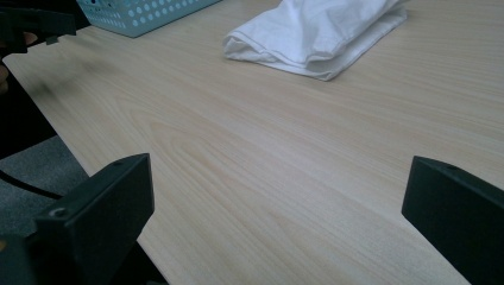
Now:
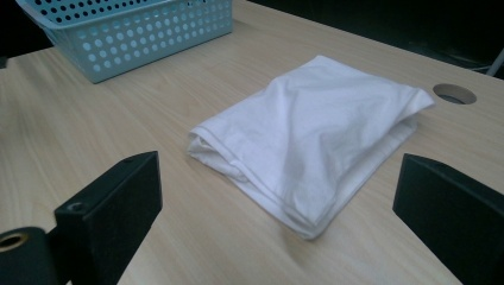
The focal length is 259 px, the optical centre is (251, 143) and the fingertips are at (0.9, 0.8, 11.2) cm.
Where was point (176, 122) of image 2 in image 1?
[210, 46]
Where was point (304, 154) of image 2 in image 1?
[317, 23]
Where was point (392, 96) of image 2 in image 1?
out of view
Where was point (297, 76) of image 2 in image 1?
out of view
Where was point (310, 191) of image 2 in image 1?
[325, 38]
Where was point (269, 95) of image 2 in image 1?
[281, 8]
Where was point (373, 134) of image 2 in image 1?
[369, 12]
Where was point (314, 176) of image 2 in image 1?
[326, 29]
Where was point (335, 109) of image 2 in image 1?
[336, 0]
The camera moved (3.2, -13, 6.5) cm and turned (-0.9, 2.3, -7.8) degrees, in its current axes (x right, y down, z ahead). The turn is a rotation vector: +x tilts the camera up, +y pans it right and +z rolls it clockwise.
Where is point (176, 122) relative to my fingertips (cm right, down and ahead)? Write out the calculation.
In image 1: (210, 46)
Lens distortion: small
Without the rotation = (210, 46) rotated by (0.9, -2.3, 7.8) degrees = (213, 35)
Disparity in y = 35 - 122 = -87 px
Pixels from centre = 35 - 143 = -108 px
Depth = (focal length * move down - pixels from centre * move ahead) / disparity = (259 * (-13) - (-108) * 6.5) / (-87) = (-3367 - (-702)) / (-87) = -2665 / (-87) = 30.6 cm
Right of the camera = (x - centre x) * depth / focal length = (176 - 251) * 30.6 / 259 = -8.9 cm
Down from the camera = (y - centre y) * depth / focal length = (122 - 143) * 30.6 / 259 = -2.5 cm
From the fingertips = (right, down, depth) - fingertips = (-8.9, -2.5, 30.6) - (0.9, 0.8, 11.2) = (-9.8, -3.3, 19.4) cm
Between the fingers? no
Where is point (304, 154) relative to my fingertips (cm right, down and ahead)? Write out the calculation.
In image 1: (317, 23)
Lens distortion: small
Without the rotation = (317, 23) rotated by (0.9, -2.3, 7.8) degrees = (322, 29)
Disparity in y = 29 - 154 = -125 px
Pixels from centre = 29 - 143 = -114 px
Depth = (focal length * move down - pixels from centre * move ahead) / disparity = (259 * (-13) - (-114) * 6.5) / (-125) = (-3367 - (-741)) / (-125) = -2626 / (-125) = 21.0 cm
Right of the camera = (x - centre x) * depth / focal length = (304 - 251) * 21.0 / 259 = 4.3 cm
Down from the camera = (y - centre y) * depth / focal length = (154 - 143) * 21.0 / 259 = 0.9 cm
From the fingertips = (right, down, depth) - fingertips = (4.3, 0.9, 21.0) - (0.9, 0.8, 11.2) = (3.4, 0.1, 9.8) cm
Between the fingers? no
